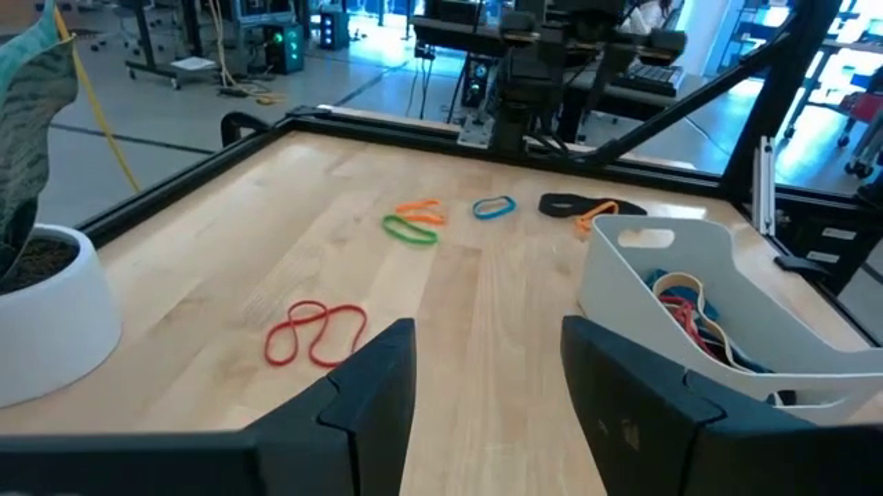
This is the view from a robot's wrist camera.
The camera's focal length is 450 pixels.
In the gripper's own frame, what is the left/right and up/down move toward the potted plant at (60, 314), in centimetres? Move the gripper 23.8 centimetres to the left and 6.9 centimetres down.
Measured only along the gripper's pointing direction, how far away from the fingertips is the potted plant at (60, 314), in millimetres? Close to 136 millimetres.
